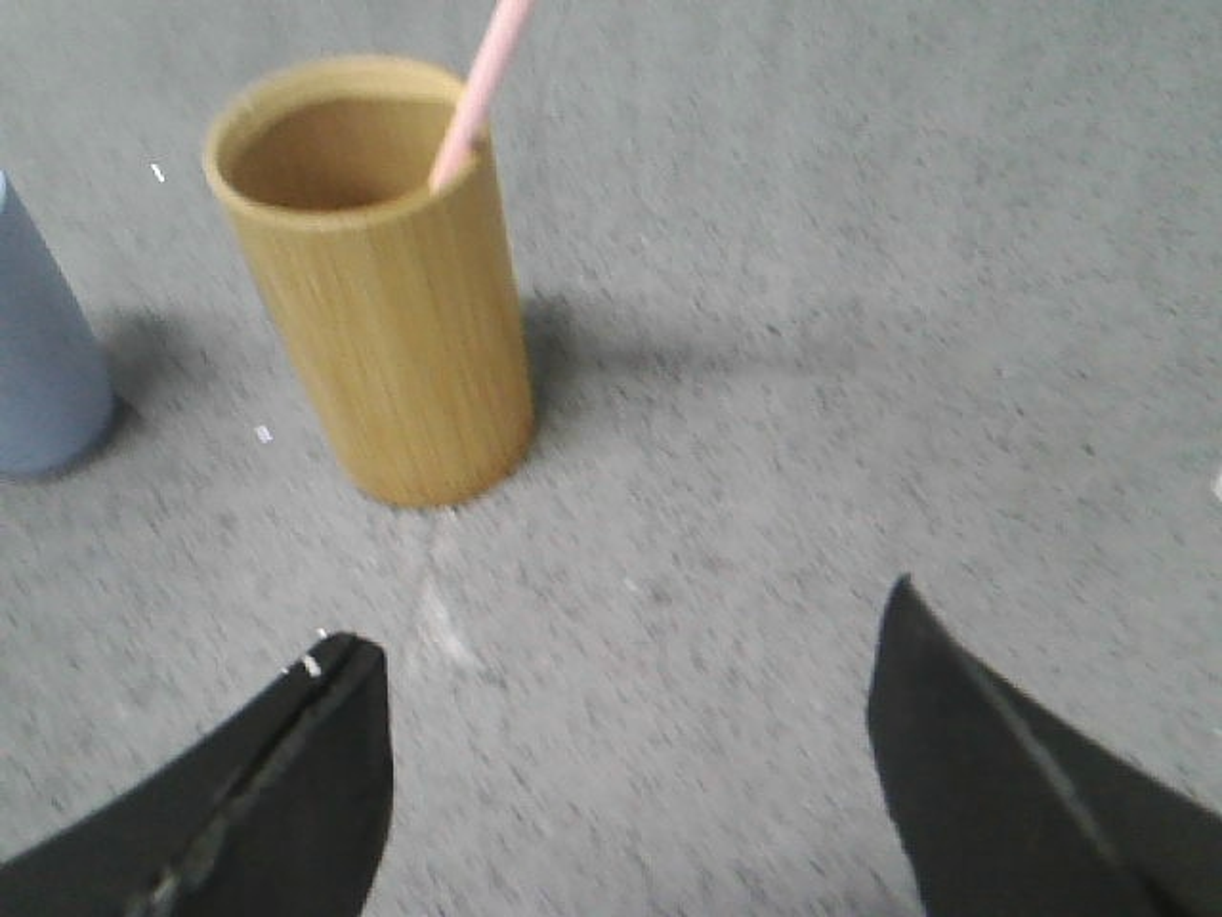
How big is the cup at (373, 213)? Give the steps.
Real size: about 15.3 cm
Opposite edges: (304, 65), (497, 481)
Size in the image = sqrt((497 - 304)^2 + (481 - 65)^2) = 459 px
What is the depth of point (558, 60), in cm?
54.3
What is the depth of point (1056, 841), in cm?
7.1
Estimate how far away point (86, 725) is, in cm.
30.6
